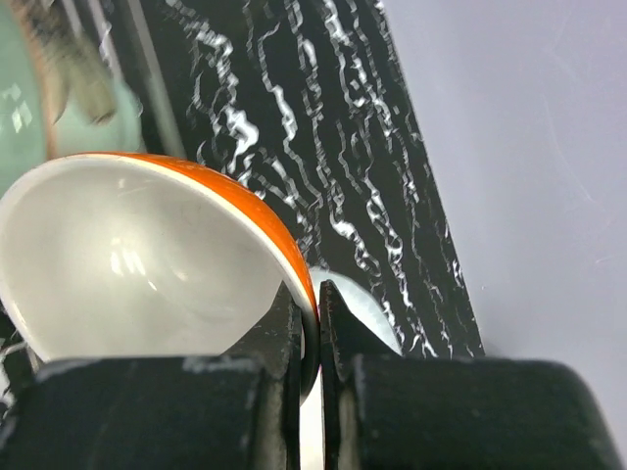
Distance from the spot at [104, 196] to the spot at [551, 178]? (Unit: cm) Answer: 47.7 centimetres.
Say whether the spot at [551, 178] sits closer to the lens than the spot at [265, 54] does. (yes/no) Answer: No.
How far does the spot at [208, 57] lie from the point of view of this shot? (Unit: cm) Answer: 32.8 centimetres.
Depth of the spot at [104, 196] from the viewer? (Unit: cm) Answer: 14.7 centimetres.
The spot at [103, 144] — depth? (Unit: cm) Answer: 16.9 centimetres.
